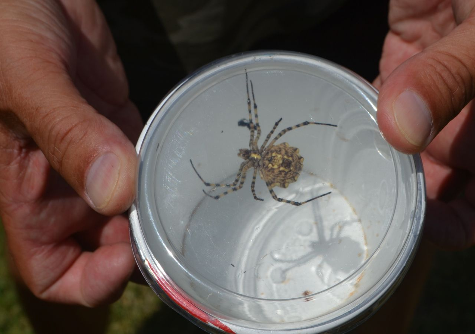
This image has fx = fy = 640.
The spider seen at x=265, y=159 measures 43 millimeters across.
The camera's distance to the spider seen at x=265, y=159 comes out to 198 millimeters.
